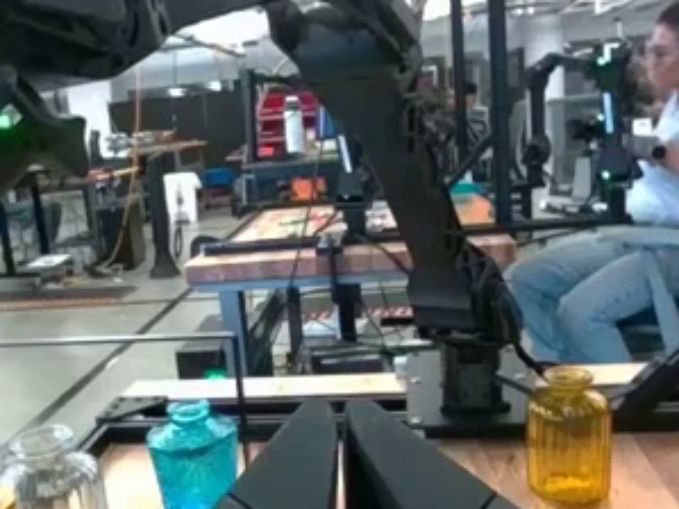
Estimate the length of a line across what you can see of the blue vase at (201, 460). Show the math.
Physical span ~ 6.0 cm
Endpoints: (156, 470), (234, 453)
Apparent span = sqrt((234 - 156)**2 + (470 - 453)**2) = 80 px
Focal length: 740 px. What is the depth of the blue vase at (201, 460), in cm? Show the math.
Depth = focal length * physical span / apparent span = 740 * 6.0 / 80 = 55.5 cm
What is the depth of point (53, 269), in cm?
553.5
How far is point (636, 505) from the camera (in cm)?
54.4
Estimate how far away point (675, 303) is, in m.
2.038
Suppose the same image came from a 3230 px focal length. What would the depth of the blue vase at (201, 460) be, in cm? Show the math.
Depth = focal length * physical span / apparent span = 3230 * 6.0 / 80 = 242.2 cm
